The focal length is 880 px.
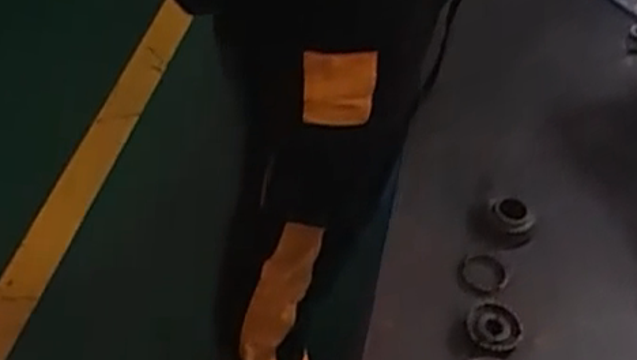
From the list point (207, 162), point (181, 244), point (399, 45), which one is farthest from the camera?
point (181, 244)

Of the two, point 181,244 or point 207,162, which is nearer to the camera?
point 207,162

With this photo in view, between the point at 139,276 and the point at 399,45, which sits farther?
the point at 139,276

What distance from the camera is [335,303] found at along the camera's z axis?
1.395 meters

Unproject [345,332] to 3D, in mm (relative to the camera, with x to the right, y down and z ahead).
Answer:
(43, 246, 1431)

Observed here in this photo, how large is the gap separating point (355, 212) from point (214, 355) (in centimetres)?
49.5

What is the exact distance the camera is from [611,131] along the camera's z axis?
43.26 inches

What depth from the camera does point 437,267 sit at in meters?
0.954

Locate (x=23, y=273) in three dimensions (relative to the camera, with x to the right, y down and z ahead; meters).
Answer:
(-0.545, 0.172, 1.606)

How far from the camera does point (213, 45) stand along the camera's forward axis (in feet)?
3.474

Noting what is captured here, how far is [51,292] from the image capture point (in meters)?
1.699

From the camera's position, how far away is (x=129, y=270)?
5.298 ft

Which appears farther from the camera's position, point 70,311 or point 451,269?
point 70,311

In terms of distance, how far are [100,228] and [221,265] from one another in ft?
0.919

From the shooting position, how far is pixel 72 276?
1666 mm

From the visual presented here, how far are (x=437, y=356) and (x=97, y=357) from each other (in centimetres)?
99.0

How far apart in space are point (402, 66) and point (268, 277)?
0.373 metres

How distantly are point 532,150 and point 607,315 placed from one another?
0.225m

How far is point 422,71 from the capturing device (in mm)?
1067

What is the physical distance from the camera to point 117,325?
166.8 centimetres

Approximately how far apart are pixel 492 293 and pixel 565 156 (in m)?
0.265

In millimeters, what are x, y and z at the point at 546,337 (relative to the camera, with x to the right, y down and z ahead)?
(225, 155, 879)

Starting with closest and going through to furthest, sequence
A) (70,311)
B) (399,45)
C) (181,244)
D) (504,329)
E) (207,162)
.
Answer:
(504,329) < (399,45) < (207,162) < (181,244) < (70,311)
